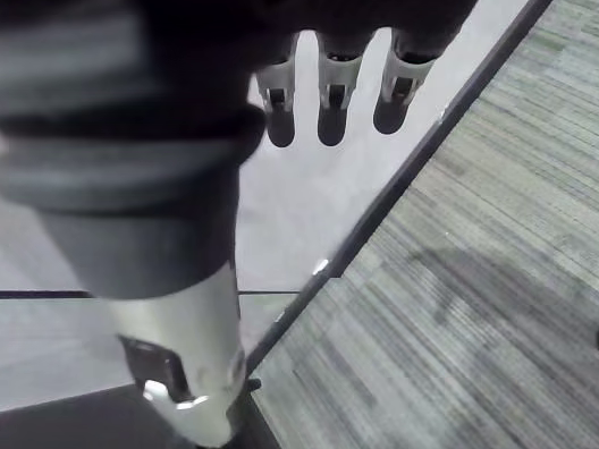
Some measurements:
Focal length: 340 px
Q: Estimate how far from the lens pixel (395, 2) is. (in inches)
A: about 2.3 inches
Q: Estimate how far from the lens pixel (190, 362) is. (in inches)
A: about 3.1 inches
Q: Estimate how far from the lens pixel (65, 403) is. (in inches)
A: about 19.0 inches
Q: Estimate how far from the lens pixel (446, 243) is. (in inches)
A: about 24.5 inches
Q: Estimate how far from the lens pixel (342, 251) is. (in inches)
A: about 28.2 inches
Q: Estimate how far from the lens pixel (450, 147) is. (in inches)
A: about 25.6 inches
